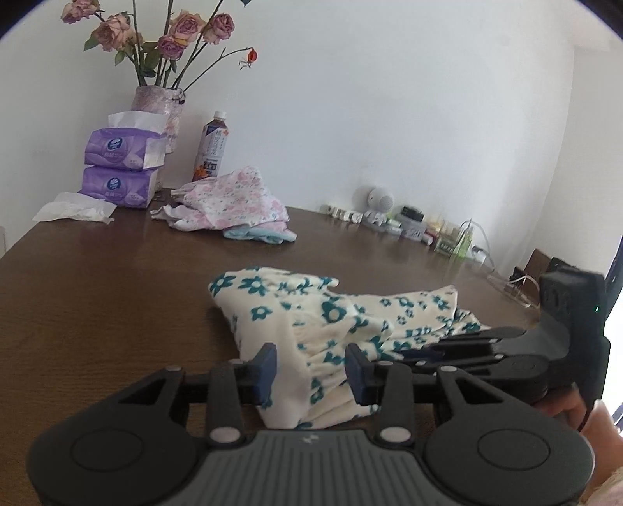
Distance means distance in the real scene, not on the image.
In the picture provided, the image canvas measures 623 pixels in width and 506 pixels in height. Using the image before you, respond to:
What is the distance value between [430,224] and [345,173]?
0.42 metres

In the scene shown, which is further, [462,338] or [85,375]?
[462,338]

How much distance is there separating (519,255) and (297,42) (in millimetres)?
1653

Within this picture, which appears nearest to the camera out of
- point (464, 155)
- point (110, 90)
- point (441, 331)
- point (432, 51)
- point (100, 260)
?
point (100, 260)

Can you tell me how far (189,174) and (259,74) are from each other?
0.32 meters

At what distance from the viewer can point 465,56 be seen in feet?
2.38

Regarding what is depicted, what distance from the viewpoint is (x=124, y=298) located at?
23.8cm

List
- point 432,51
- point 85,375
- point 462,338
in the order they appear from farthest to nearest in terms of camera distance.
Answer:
1. point 432,51
2. point 462,338
3. point 85,375

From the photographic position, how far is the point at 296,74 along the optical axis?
0.62 m

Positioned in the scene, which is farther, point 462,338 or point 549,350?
point 462,338

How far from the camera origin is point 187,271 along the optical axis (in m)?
0.32

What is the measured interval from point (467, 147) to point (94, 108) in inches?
49.43

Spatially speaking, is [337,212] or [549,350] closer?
[549,350]

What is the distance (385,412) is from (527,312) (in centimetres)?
82.7

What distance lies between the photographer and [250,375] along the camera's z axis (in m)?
0.10

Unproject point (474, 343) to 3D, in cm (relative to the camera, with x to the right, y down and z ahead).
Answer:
(14.2, 5.4, 22.0)

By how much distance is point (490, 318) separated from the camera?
19.67 inches

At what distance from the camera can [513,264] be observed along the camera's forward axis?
1.45m

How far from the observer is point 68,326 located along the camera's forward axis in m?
0.18

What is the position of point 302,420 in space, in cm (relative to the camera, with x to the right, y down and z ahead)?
(-0.6, 9.1, 17.6)

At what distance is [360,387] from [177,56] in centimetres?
61.6

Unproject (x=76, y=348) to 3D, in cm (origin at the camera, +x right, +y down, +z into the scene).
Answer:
(-18.0, 5.1, 16.3)

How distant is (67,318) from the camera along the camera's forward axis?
7.23 inches
